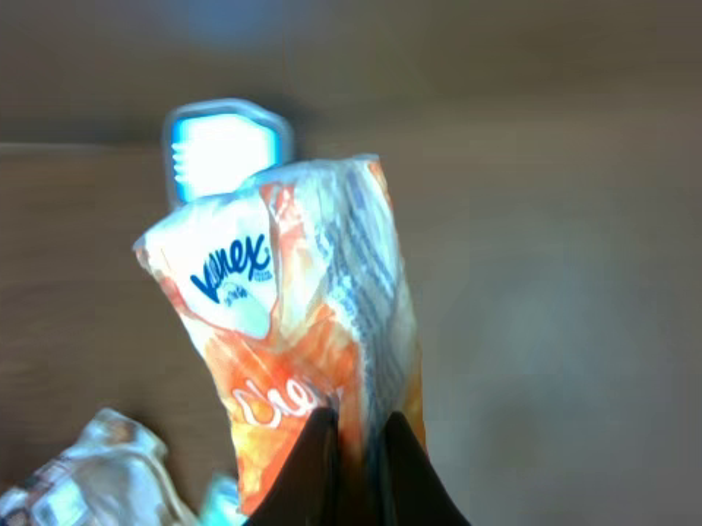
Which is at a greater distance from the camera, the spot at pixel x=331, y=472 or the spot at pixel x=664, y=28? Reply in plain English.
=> The spot at pixel x=664, y=28 lies farther out.
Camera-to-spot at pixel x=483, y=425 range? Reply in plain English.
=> It's roughly 371 millimetres from the lens.
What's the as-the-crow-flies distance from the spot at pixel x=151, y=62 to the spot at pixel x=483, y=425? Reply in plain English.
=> Just about 431 millimetres.
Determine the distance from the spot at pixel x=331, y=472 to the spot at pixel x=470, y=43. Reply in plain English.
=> Looks like 396 millimetres.
